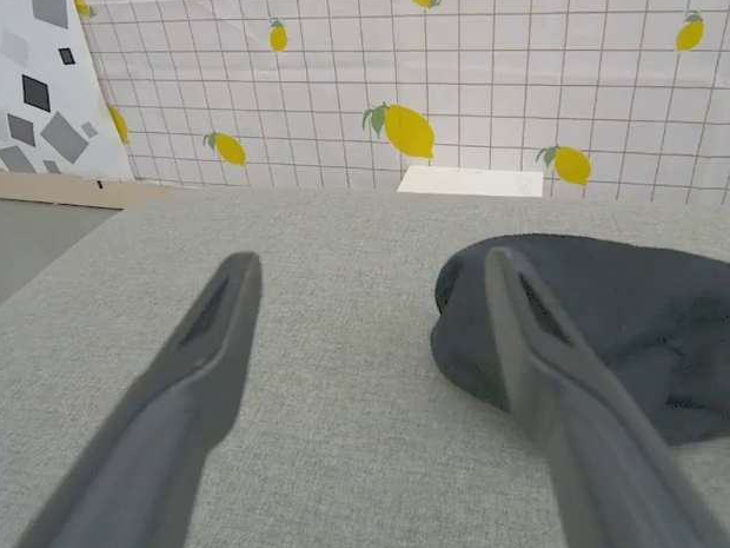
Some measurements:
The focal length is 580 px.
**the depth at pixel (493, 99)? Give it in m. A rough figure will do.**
0.89 meters

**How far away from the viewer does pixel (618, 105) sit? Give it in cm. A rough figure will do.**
85 centimeters

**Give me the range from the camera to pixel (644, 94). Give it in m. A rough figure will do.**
0.83 meters

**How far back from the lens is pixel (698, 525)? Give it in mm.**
65 millimeters

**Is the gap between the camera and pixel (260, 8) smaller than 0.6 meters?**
no

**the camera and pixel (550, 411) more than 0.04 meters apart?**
yes

